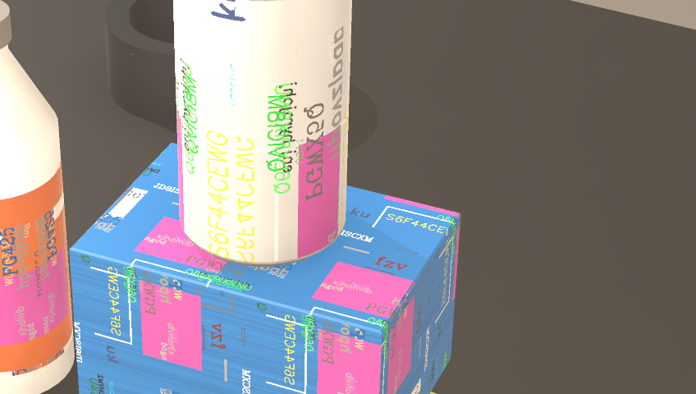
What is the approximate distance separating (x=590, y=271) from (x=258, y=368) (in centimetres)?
31.7

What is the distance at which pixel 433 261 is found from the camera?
72.6 cm

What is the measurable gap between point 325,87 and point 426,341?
126mm

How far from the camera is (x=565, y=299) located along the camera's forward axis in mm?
962

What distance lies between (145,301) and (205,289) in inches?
1.17

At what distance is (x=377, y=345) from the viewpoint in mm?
685

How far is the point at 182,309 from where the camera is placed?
2.341 ft

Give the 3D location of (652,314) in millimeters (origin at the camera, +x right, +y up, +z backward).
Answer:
(158, -61, -953)

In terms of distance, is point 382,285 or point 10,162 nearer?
point 382,285

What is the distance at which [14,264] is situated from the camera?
84.1 cm

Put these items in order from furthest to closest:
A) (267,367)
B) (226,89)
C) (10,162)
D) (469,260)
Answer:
(469,260)
(10,162)
(267,367)
(226,89)

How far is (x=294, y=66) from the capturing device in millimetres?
663

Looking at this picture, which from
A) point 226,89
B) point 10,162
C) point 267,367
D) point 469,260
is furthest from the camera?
point 469,260

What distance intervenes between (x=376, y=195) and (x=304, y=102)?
95 mm

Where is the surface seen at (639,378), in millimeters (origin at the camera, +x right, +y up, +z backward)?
(144, -90, -908)

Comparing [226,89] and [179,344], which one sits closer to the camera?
[226,89]

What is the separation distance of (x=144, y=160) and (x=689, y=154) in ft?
1.05

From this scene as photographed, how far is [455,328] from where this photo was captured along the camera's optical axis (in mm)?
939

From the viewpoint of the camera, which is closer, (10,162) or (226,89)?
(226,89)

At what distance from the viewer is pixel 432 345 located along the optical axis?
756 mm

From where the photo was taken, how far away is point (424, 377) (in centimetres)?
75.6

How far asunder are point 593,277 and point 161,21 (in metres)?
0.34

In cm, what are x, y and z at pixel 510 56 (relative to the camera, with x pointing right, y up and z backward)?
(10.4, 9.0, -118.1)
